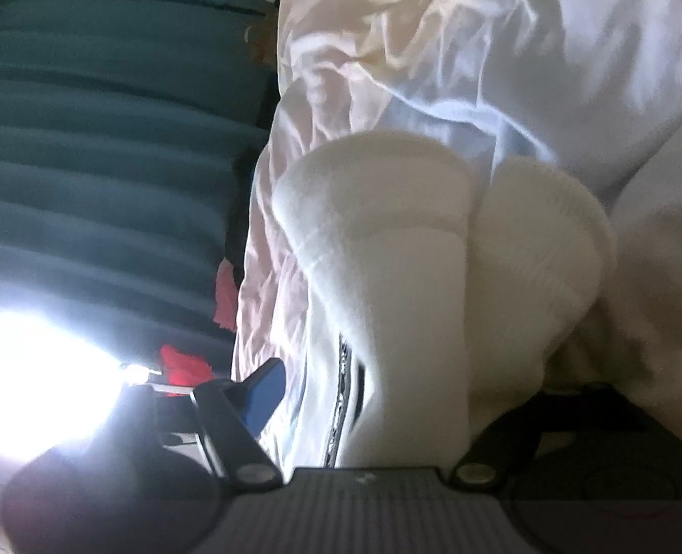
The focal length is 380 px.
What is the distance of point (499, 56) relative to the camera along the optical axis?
0.518ft

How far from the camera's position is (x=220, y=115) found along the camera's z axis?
4.835 feet

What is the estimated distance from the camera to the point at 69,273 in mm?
1306

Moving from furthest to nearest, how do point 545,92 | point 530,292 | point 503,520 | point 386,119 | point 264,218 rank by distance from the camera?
point 264,218, point 386,119, point 545,92, point 530,292, point 503,520

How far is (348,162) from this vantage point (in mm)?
87

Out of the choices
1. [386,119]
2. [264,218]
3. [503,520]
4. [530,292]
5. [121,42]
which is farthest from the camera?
[121,42]

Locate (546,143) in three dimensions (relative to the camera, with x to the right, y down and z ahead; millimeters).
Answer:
(80, -53, 126)

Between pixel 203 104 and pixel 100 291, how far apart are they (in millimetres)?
910

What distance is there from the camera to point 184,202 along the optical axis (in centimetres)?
146.4

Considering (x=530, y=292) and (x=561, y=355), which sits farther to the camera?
(x=561, y=355)

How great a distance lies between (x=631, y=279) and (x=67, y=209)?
1.757 m

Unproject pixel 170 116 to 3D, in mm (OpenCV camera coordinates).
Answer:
(-741, -686, 1398)

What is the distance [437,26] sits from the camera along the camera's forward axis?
0.228 m

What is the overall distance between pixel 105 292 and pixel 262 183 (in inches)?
49.15

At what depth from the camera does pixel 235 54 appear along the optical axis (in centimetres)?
146.1

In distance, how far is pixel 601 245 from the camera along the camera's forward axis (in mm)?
76

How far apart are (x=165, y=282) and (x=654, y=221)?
1.615 meters

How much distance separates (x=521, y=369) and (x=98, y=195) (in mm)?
1686

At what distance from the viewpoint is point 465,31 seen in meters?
0.197

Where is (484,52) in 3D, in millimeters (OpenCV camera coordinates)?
(77, -125, 172)

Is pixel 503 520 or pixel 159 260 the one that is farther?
pixel 159 260

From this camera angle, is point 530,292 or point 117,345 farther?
point 117,345

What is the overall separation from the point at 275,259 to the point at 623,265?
0.426 metres
